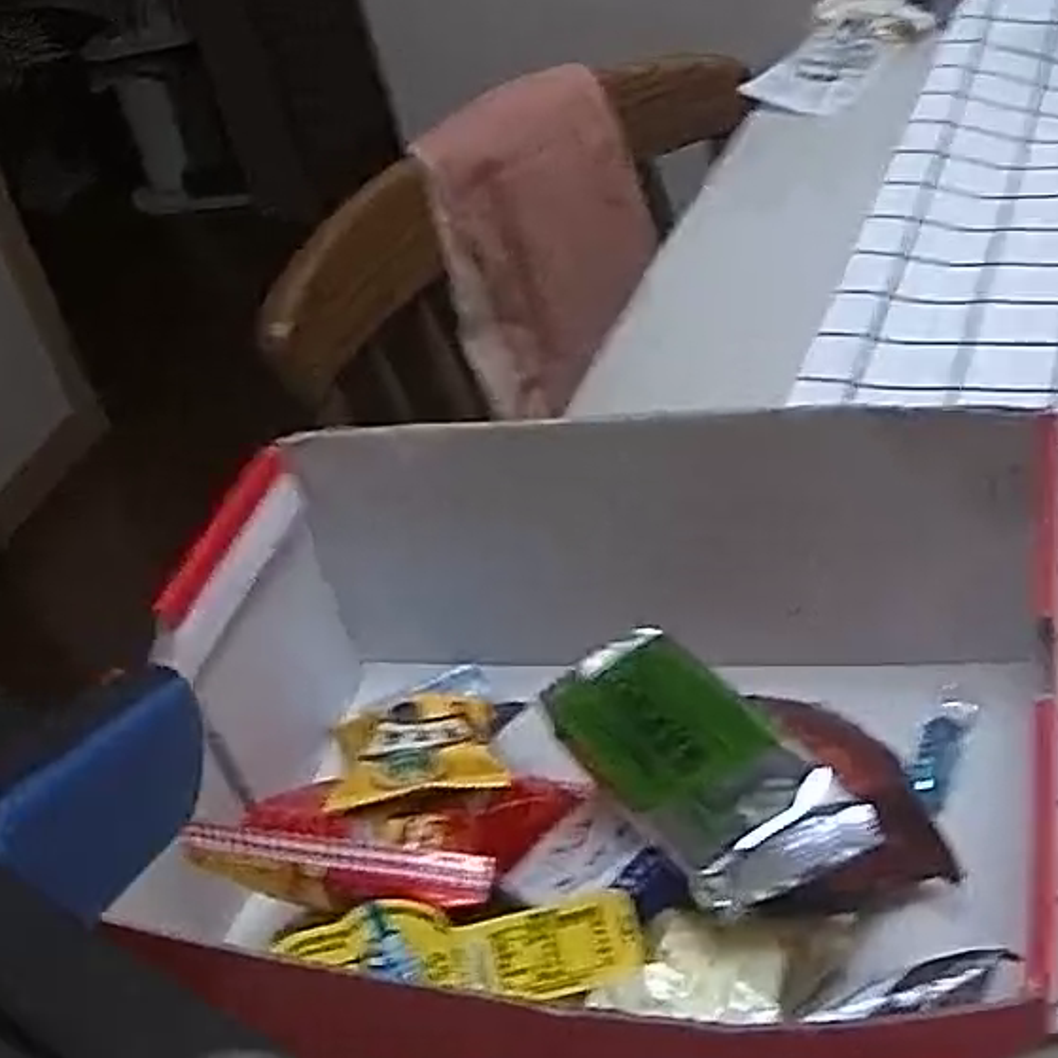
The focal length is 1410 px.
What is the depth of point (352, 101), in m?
3.049
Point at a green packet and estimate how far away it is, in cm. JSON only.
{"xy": [750, 812], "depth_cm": 34.8}
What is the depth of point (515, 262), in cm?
97.5
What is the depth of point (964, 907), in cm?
39.1
